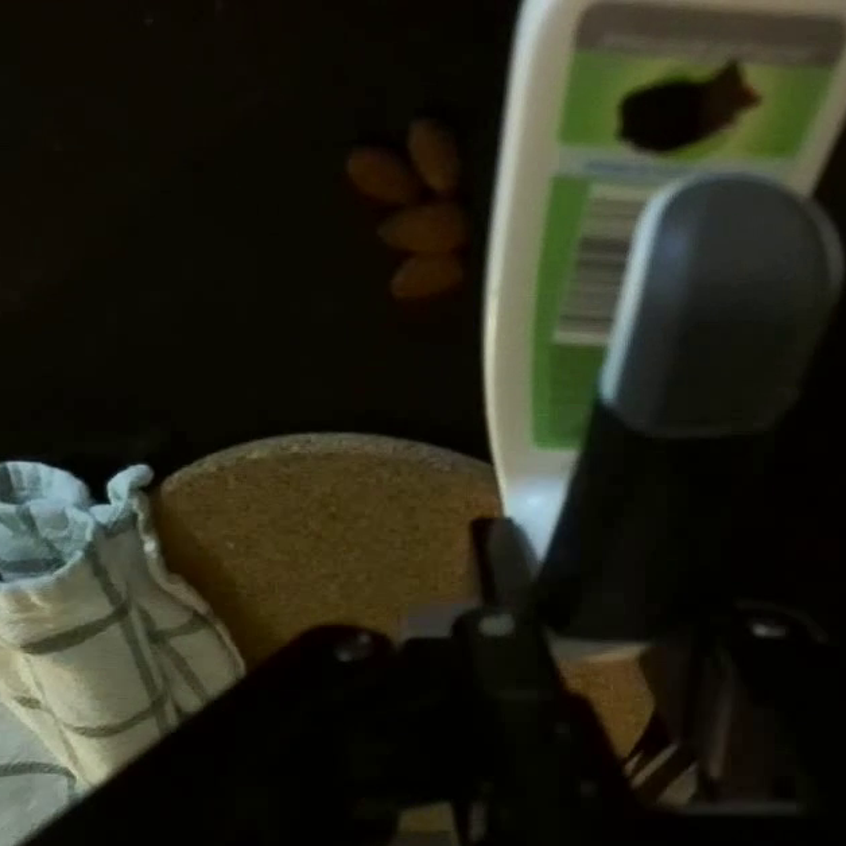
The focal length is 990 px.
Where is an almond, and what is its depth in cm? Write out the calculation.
Position in the image: (377, 170)
Edge pixels: (348, 159), (419, 194)
Span in pixels = sqrt((419 - 348)^2 + (194 - 159)^2) = 79 px
True span: about 1.8 cm
Distance from the camera = focal length * true span / span in pixels = 990 * 1.8 / 79 = 22.6 cm
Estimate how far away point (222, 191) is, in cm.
22.9
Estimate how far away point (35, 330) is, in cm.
26.3
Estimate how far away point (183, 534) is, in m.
0.290
